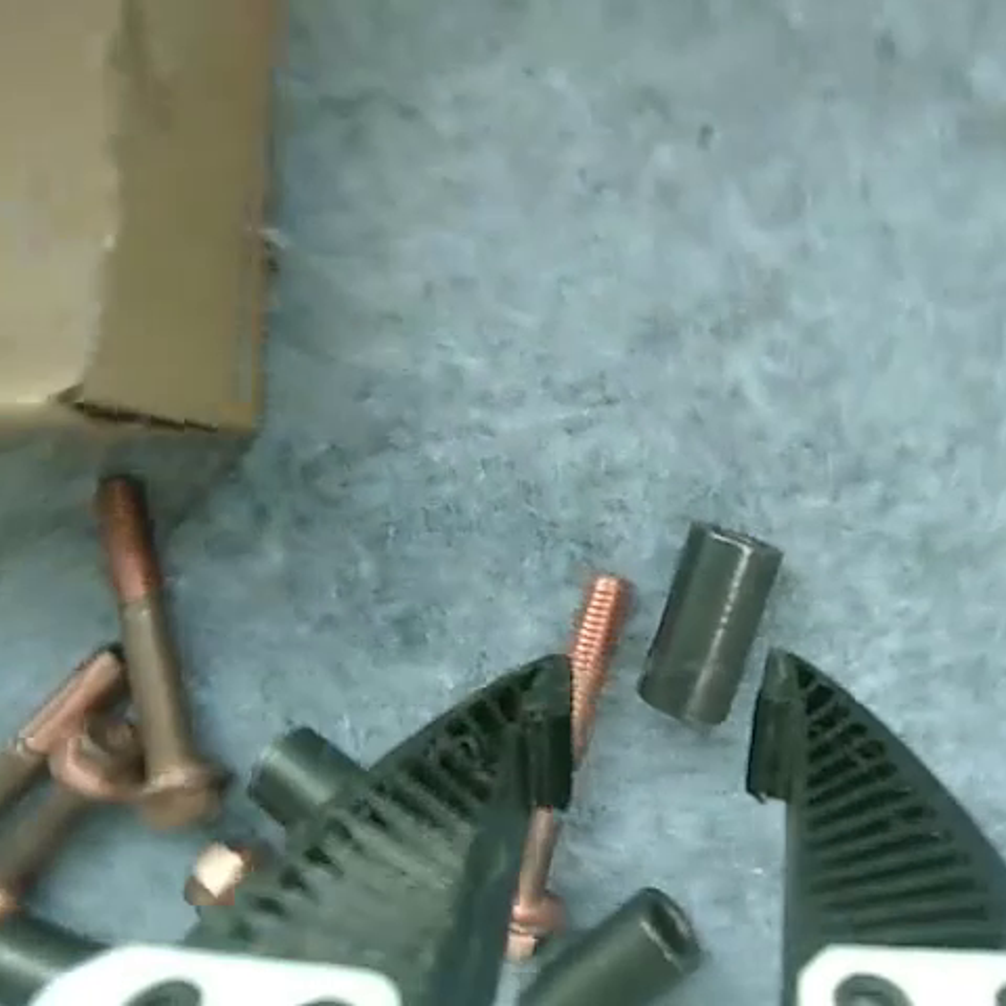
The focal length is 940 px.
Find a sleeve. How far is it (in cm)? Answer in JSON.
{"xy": [709, 594], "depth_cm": 16.6}
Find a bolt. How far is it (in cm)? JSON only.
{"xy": [596, 631], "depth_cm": 18.1}
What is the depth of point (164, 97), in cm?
17.1
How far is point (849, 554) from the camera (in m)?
0.177
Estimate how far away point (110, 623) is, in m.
0.212
